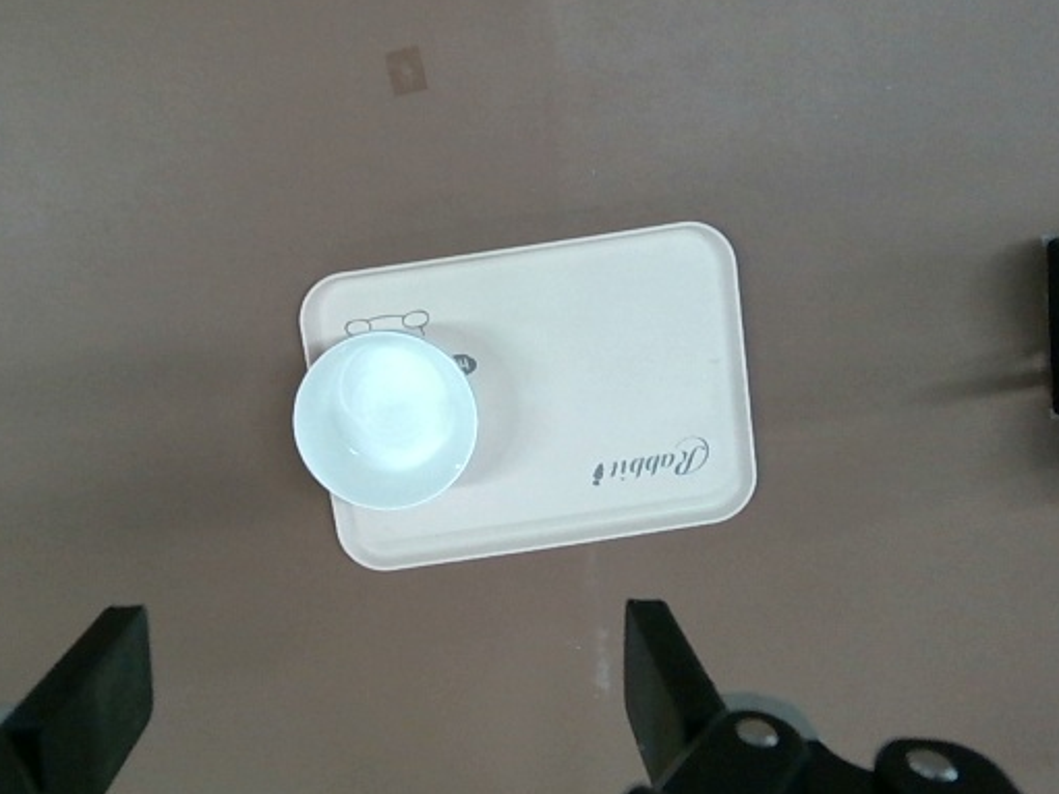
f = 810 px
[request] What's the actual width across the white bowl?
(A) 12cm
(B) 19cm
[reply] A
